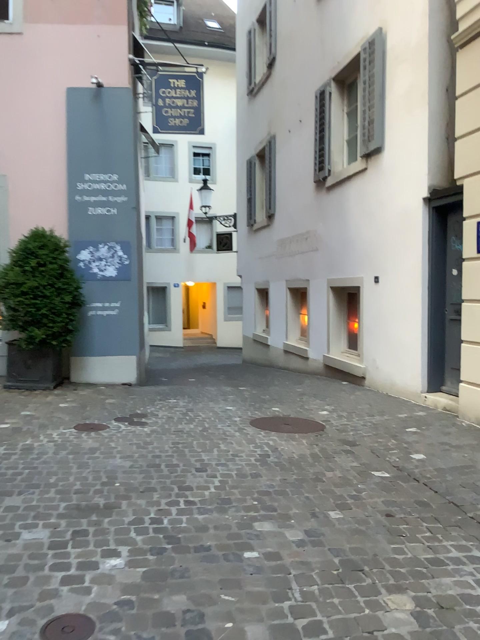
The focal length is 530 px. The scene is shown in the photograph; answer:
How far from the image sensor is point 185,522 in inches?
106

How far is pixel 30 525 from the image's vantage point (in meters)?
2.60

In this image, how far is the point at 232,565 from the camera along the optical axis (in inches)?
91.0

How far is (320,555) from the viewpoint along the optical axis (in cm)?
244

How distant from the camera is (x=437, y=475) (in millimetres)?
3533

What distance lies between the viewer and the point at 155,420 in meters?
4.91

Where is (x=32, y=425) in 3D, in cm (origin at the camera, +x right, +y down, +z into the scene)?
(-176, 95, 451)

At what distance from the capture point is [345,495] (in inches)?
124

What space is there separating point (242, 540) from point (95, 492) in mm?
963

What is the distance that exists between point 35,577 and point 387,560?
5.03 feet

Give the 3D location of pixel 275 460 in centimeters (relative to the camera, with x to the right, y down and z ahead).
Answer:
(26, 105, 378)

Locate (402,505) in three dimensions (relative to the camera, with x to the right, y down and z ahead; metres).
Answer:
(0.94, 1.10, 3.04)

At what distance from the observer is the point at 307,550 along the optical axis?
2477 millimetres

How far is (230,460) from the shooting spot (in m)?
3.75
